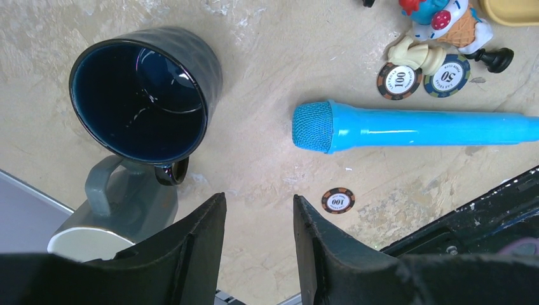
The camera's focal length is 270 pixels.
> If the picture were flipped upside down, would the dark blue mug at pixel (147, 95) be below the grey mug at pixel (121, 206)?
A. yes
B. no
A
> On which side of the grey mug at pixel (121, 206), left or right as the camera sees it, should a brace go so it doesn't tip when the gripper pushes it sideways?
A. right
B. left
B
